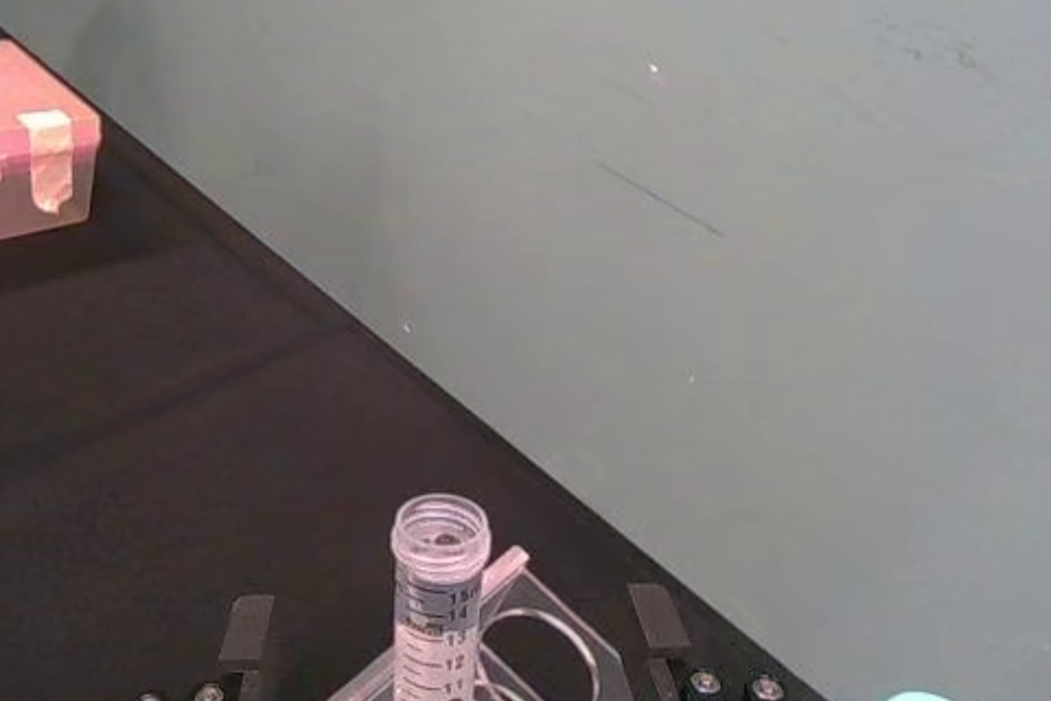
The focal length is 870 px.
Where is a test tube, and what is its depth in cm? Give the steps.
Location: (436, 631)
Edges: (393, 642), (478, 642)
Apparent span = 478 − 393 = 85 px
Real span ≈ 1.7 cm
Depth = focal length × real span / apparent span = 870 × 1.7 / 85 = 17.4 cm
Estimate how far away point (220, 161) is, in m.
1.031
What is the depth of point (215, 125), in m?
1.016
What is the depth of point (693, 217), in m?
0.670
